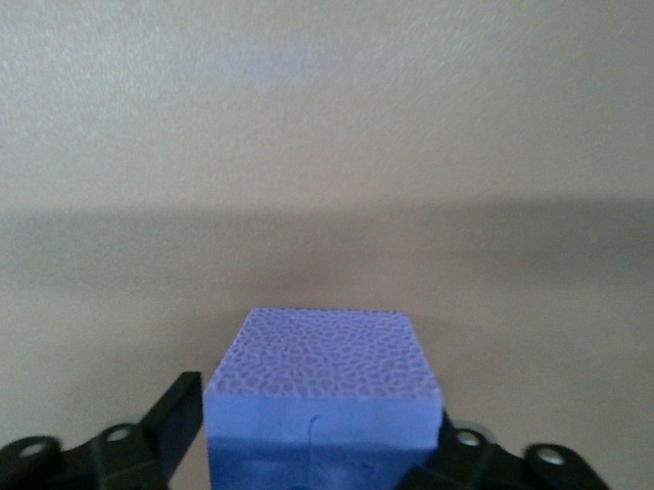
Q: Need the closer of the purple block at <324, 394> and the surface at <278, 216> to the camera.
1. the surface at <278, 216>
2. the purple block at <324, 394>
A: 2
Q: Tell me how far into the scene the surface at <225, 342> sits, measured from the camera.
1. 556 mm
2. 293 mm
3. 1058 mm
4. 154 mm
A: 4
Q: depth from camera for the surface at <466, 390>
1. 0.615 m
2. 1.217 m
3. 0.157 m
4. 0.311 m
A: 3
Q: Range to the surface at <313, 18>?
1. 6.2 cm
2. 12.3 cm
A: 2
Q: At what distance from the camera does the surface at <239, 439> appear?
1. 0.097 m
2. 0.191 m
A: 1
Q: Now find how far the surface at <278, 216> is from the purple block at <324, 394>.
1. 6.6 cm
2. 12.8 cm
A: 1
